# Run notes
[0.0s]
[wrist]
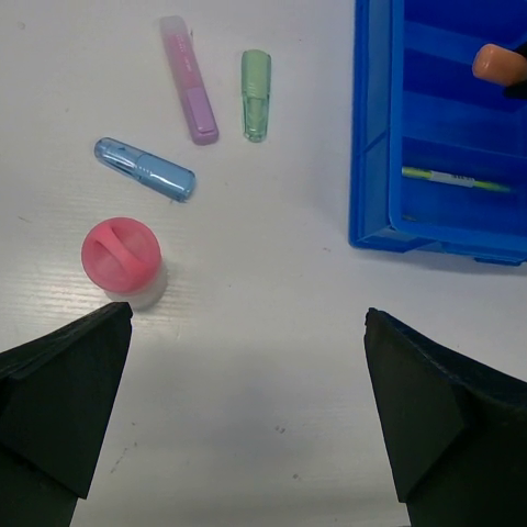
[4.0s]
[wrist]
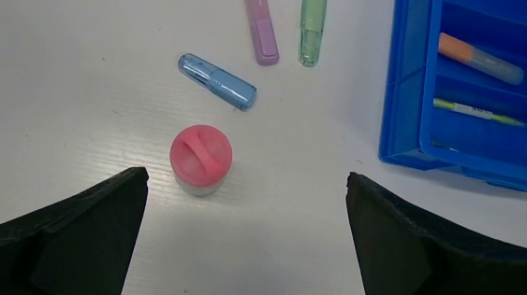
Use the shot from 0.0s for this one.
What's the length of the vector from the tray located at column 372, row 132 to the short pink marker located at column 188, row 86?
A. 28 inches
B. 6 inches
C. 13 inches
B.
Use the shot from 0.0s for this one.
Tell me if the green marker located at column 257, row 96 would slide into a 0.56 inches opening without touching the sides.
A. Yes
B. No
B.
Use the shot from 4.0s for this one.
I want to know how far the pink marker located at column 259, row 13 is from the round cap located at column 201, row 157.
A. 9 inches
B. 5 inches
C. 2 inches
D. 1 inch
A.
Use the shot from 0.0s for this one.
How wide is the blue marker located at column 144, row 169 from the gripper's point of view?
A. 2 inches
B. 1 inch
B.
